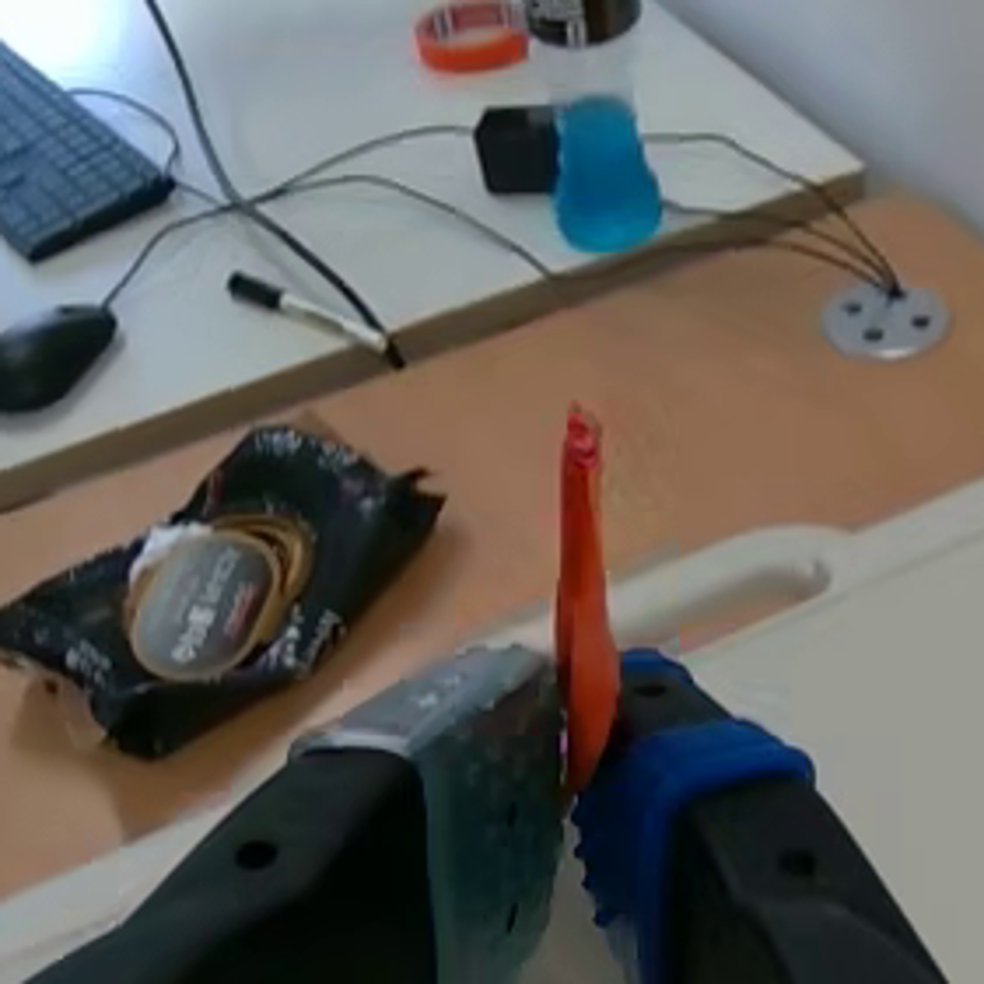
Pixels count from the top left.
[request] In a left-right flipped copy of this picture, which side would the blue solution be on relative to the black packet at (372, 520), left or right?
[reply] Left.
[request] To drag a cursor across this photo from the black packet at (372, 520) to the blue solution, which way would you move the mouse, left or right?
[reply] Right.
